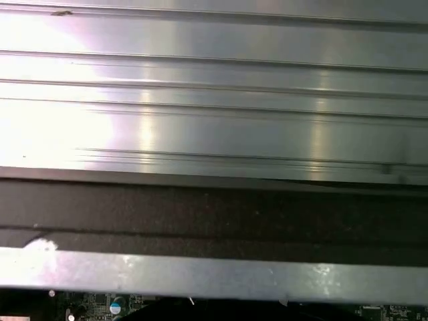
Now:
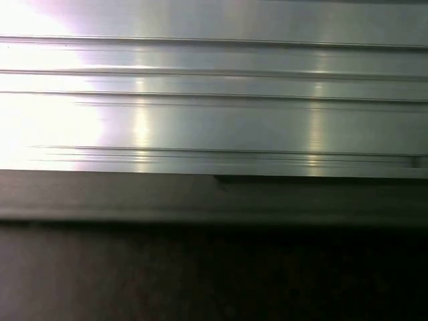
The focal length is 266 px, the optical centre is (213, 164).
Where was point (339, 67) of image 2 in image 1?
[344, 86]
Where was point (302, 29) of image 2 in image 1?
[312, 52]
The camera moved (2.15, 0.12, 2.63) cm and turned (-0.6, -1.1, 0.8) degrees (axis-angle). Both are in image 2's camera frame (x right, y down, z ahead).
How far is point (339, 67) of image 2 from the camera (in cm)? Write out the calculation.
Same point in image 1: (344, 86)
Lens distortion: small
Corrected for the turn = (344, 86) rotated by (0.6, 1.1, -0.8) degrees = (350, 80)
Disparity in y = 80 - 67 = 13 px
Pixels from centre = 80 - 164 = -84 px
Depth = (focal length · move down - pixels from centre · move ahead) / disparity = (266 · 0.12 - (-84) · 2.63) / 13 = (31.92 - (-220.92)) / 13 = 252.84 / 13 = 19.4 cm
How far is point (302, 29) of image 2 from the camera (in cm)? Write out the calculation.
Same point in image 1: (312, 52)
Lens distortion: small
Corrected for the turn = (312, 52) rotated by (0.6, 1.1, -0.8) degrees = (317, 46)
Disparity in y = 46 - 29 = 17 px
Pixels from centre = 46 - 164 = -118 px
Depth = (focal length · move down - pixels from centre · move ahead) / disparity = (266 · 0.12 - (-118) · 2.63) / 17 = (31.92 - (-310.34)) / 17 = 342.26 / 17 = 20.1 cm
